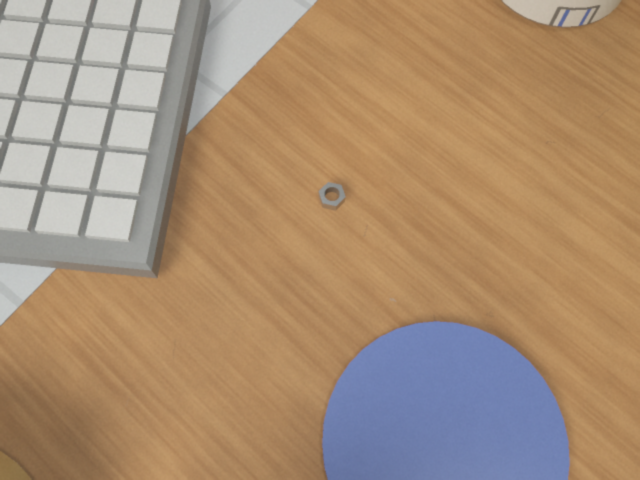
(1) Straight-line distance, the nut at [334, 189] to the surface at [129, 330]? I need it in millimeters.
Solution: 97
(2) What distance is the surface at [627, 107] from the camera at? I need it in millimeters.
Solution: 281
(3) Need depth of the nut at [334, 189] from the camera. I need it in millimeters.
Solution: 263
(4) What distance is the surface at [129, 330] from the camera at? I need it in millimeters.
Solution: 245
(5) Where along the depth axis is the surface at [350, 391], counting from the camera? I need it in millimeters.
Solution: 234
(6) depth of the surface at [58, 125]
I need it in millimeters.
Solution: 258
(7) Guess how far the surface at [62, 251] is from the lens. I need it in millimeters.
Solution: 240
